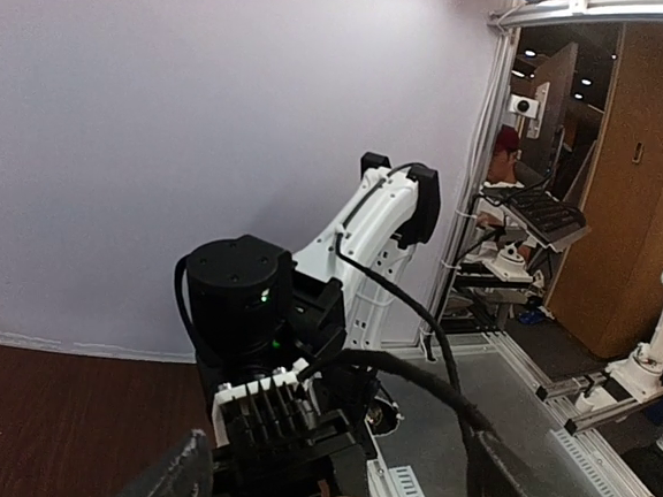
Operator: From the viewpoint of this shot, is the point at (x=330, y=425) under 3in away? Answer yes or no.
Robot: no
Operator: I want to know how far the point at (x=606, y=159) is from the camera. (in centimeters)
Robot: Roughly 228.3cm from the viewpoint.
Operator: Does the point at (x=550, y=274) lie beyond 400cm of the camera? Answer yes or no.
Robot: no
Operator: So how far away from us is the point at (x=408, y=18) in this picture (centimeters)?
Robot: Roughly 58.3cm.
